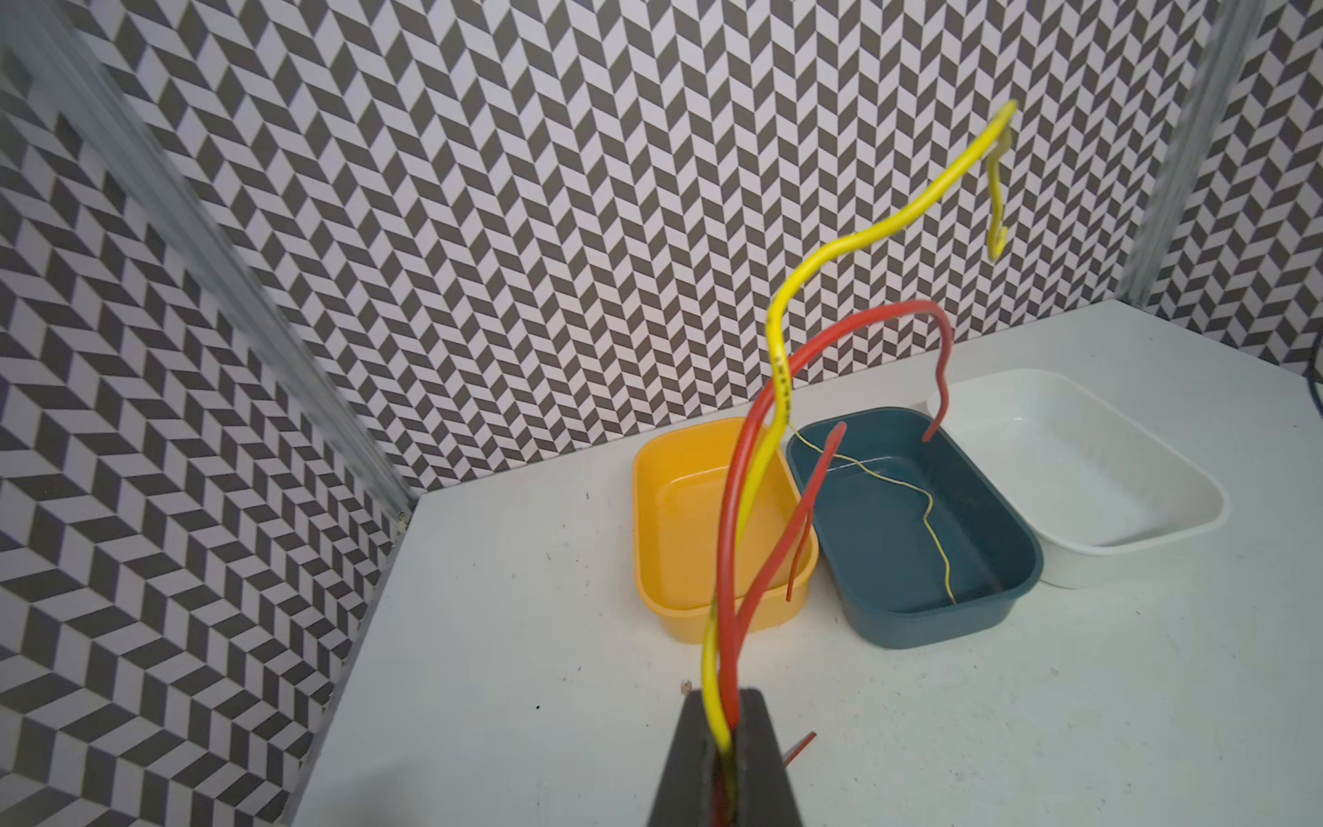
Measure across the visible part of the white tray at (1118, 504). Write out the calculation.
Physical size: about 25.8 cm
Edges: (1026, 369), (1153, 565)
Size in the image = sqrt((1153 - 1026)^2 + (565 - 369)^2) = 234 px
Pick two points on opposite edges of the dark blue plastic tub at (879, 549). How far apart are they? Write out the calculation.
Physical size: about 24.8 cm
Edges: (890, 407), (956, 637)
Size in the image = sqrt((956 - 890)^2 + (637 - 407)^2) = 239 px
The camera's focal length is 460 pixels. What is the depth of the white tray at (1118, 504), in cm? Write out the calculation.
Distance from the camera = focal length * physical size / size in the image = 460 * 25.8 / 234 = 50.7 cm
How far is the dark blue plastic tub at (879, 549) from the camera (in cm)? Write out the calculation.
Distance from the camera = focal length * physical size / size in the image = 460 * 24.8 / 239 = 47.7 cm
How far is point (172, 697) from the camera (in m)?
0.373
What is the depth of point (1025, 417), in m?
0.573
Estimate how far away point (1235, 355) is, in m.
0.603
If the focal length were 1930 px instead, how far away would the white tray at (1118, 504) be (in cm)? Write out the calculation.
Distance from the camera = focal length * physical size / size in the image = 1930 * 25.8 / 234 = 212.8 cm
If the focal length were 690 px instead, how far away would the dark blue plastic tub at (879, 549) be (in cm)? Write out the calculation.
Distance from the camera = focal length * physical size / size in the image = 690 * 24.8 / 239 = 71.6 cm
